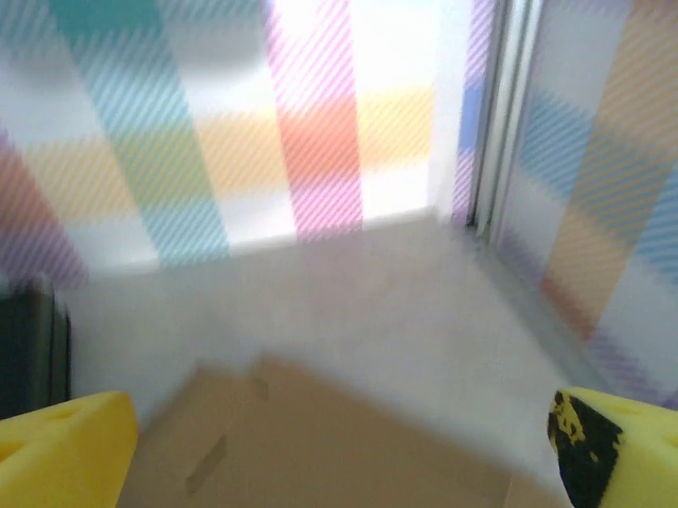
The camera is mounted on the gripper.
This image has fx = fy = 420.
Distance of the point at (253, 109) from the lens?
Around 43.5 cm.
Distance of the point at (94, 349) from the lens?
Around 42.2 cm.
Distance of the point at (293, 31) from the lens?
Around 39.9 cm.
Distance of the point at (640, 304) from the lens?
Around 36.0 cm.
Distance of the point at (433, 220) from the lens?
Around 54.8 cm.
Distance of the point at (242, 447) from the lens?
Around 33.0 cm.
